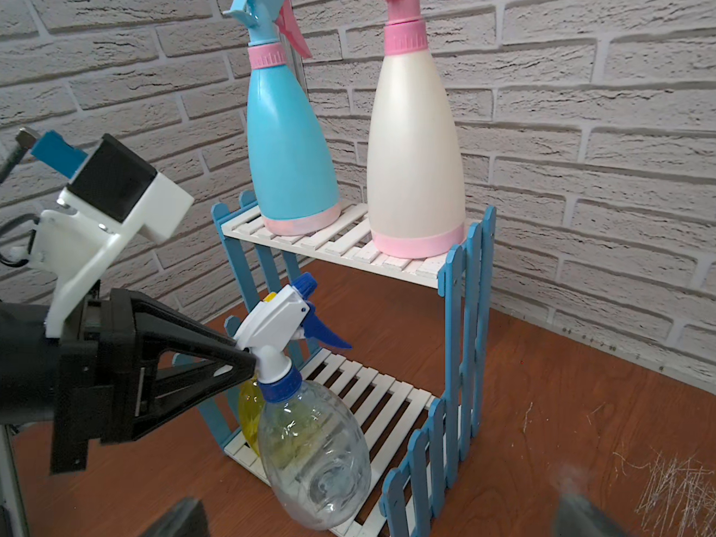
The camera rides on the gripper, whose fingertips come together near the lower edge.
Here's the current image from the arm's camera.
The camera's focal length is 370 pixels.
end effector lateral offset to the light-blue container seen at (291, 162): left: 0.090 m
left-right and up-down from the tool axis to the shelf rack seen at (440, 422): right: 0.053 m, down: 0.164 m
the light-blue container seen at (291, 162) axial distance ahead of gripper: 0.302 m
